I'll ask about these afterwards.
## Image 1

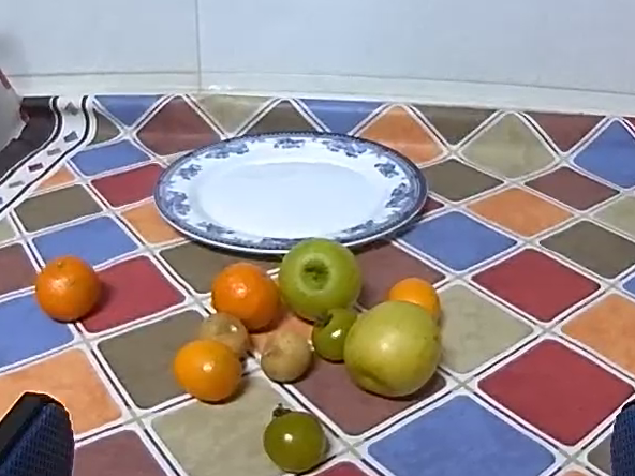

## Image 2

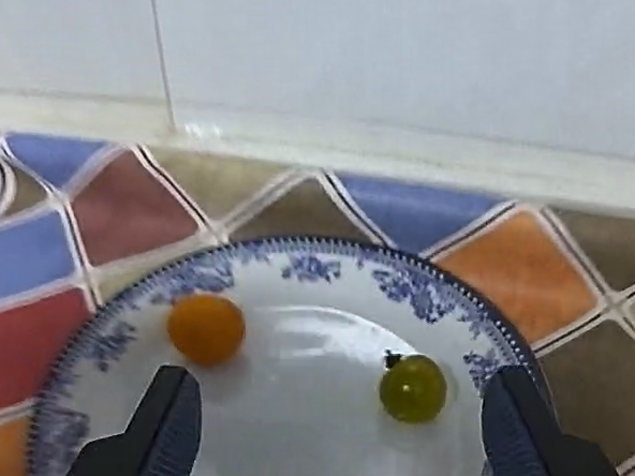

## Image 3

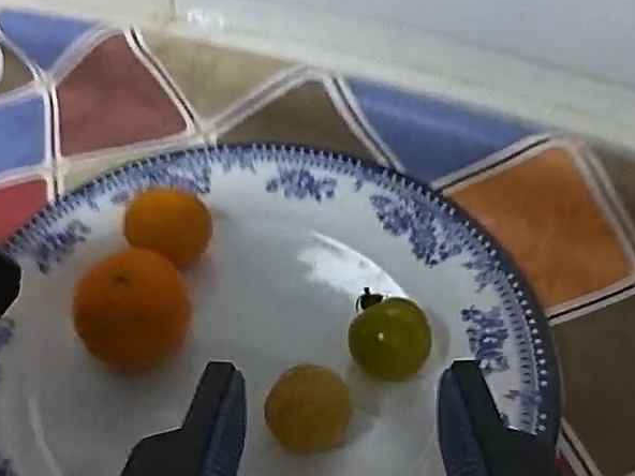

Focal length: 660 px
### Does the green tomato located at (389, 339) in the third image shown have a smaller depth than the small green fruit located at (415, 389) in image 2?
Yes

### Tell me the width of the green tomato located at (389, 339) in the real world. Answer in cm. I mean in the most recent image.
2.8 centimetres

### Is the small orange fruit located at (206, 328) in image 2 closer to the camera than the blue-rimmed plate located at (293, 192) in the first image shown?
Yes

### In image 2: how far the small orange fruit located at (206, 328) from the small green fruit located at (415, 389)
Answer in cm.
9.7 centimetres

